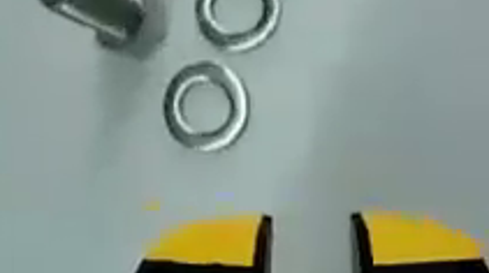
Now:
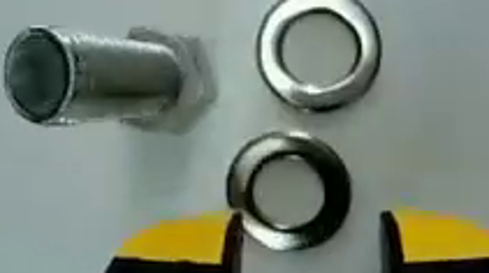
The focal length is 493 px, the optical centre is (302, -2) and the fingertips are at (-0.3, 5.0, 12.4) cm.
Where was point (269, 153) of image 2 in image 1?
[196, 79]
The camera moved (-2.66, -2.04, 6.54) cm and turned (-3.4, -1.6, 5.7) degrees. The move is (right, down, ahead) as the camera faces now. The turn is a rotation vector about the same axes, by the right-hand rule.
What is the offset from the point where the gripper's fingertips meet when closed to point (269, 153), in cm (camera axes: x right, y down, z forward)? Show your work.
In image 1: (196, 79)
Lens distortion: small
Corrected for the turn = (196, 79) rotated by (3.4, 1.6, -5.7) degrees = (218, 58)
Parallax in y = 58 − 153 = -95 px
Pixels from centre = 58 − (-2) = 60 px
Depth = (focal length × move down − pixels from centre × move ahead) / parallax = (493 × (-2.04) − 60 × 6.54) / (-95) = (-1005.72 − 392.4) / (-95) = -1398.12 / (-95) = 14.7 cm
Right of the camera ≈ -1.0 cm
Down from the camera ≈ 4.8 cm
Offset = (right, down, depth) − fingertips = (-1.0, 4.8, 14.7) − (-0.3, 5.0, 12.4) = (-0.7, -0.2, 2.3) cm
Between the fingers? no
